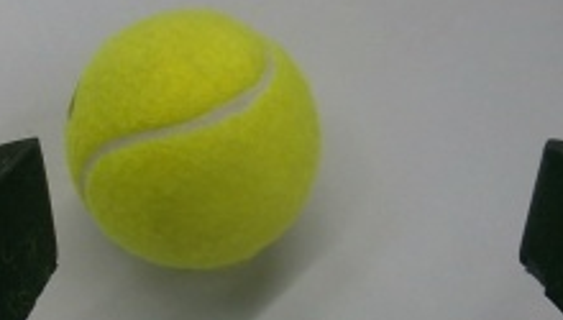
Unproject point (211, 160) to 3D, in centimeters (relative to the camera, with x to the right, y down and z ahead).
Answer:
(-1.5, 0.0, 11.9)

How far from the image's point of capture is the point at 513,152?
0.206 metres

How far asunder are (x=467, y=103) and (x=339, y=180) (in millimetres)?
63

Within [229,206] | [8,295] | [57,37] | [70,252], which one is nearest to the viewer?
[8,295]

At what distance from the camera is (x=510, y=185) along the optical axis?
198 millimetres

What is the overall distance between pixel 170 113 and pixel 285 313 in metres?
0.074

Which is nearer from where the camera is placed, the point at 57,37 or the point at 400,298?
the point at 400,298

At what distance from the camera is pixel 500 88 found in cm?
22.1

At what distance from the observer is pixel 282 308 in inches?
6.37

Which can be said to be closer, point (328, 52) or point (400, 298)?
point (400, 298)

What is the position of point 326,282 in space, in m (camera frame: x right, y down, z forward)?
(0.013, 0.038, 0.168)

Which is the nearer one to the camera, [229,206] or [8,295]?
[8,295]

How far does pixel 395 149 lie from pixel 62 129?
0.374 feet

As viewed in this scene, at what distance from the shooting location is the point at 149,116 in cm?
11.8

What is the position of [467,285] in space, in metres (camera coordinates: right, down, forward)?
(0.058, 0.040, 0.175)

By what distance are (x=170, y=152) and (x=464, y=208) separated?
113 millimetres

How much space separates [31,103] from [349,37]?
120mm

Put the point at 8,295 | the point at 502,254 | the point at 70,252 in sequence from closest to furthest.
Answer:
the point at 8,295 → the point at 70,252 → the point at 502,254

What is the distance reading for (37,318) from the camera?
0.149 meters

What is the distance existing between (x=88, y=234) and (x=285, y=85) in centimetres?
8.0

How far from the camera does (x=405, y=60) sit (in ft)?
0.727

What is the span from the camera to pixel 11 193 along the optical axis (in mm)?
82

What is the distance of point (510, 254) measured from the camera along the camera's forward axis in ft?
0.601
